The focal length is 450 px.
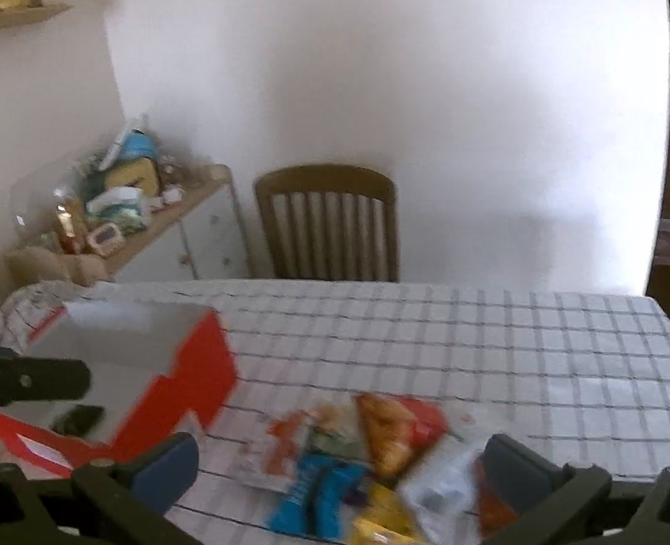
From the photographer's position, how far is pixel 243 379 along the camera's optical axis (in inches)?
20.53

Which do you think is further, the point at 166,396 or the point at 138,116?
the point at 138,116

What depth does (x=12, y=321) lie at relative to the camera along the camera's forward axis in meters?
0.69

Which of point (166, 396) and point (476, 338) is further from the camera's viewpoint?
point (476, 338)

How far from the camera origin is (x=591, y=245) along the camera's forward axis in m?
1.14

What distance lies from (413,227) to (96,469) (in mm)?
1220

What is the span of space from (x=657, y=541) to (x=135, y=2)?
1.50 metres

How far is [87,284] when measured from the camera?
2.697ft

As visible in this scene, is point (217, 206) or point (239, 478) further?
point (217, 206)

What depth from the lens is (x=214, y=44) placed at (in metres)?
1.13

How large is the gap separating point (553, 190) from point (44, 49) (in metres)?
1.42

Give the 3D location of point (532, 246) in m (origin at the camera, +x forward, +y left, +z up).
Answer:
(1.189, -0.550, 0.085)

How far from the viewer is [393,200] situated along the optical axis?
3.559 feet

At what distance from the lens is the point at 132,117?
4.224ft

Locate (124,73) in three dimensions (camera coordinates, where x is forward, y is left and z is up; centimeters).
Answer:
(121.8, 65.3, 64.3)

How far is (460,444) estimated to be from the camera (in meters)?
0.32

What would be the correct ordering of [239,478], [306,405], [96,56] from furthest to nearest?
[96,56], [306,405], [239,478]

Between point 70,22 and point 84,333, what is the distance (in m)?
1.02

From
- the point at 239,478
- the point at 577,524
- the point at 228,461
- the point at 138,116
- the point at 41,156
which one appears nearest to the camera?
the point at 577,524

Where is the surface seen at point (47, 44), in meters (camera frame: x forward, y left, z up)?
(0.937, 0.774, 0.651)

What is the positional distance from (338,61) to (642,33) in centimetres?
79.3

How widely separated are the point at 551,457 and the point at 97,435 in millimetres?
492

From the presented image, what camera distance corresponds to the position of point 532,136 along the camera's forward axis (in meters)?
1.05
